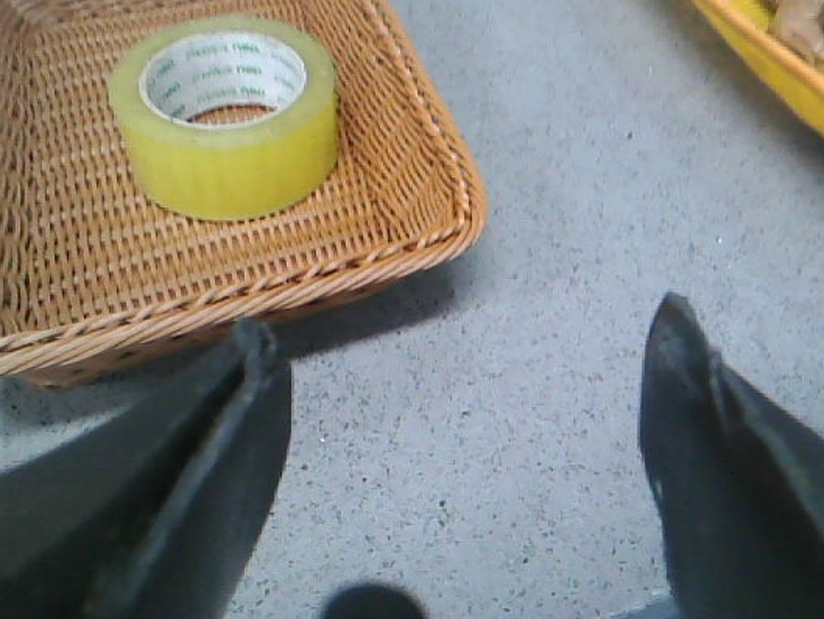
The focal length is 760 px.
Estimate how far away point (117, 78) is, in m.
0.39
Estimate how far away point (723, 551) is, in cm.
8.8
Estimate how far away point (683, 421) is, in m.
0.10
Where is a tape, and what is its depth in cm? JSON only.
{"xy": [248, 169], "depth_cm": 37.3}
